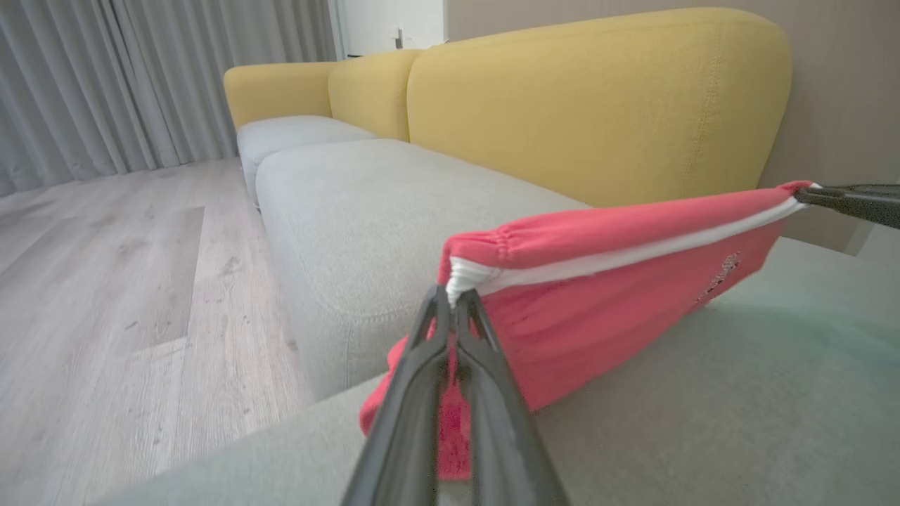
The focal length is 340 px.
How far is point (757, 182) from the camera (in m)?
0.683
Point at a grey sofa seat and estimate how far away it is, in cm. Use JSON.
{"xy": [367, 201], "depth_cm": 64.2}
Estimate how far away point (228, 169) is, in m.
2.470
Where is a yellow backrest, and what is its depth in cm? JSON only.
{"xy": [620, 109], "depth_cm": 62.1}
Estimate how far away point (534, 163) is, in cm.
83.6
